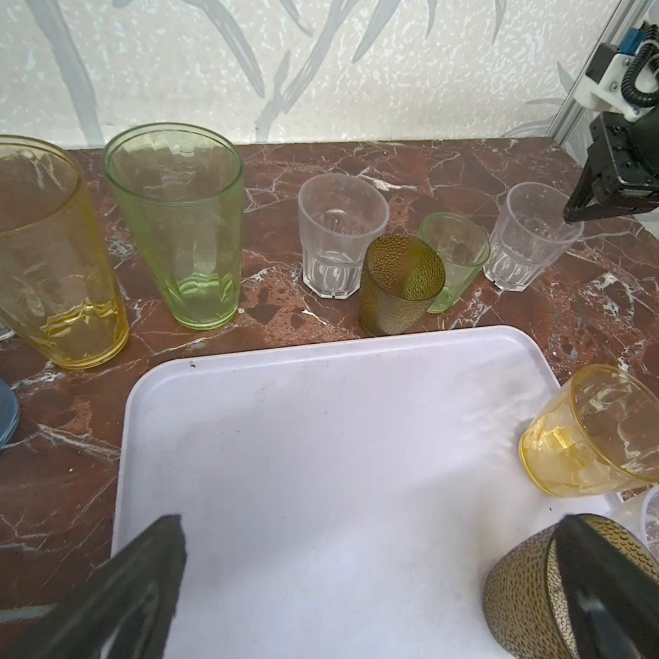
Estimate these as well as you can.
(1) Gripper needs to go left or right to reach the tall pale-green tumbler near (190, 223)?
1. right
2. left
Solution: 2.
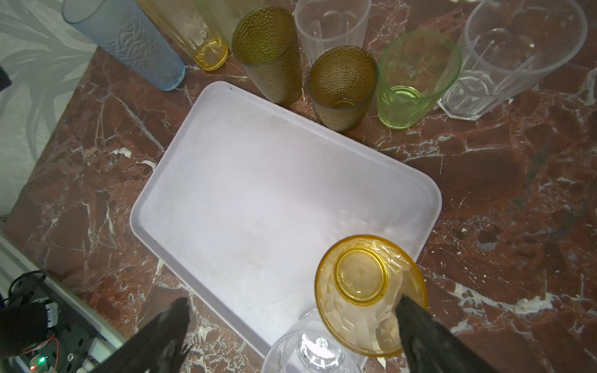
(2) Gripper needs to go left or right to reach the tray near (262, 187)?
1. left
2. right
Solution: 1.
